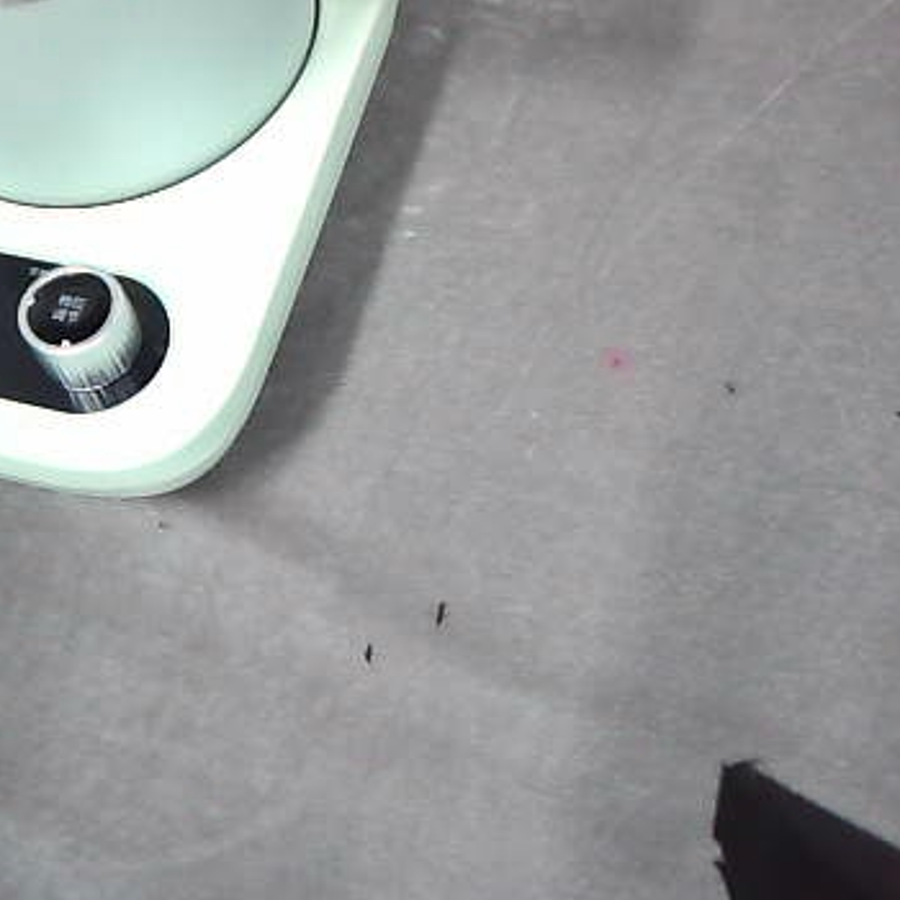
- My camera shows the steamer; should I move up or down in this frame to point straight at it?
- Up.
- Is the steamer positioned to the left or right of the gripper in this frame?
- Left.
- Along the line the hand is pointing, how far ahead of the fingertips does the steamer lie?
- About 25.6cm.
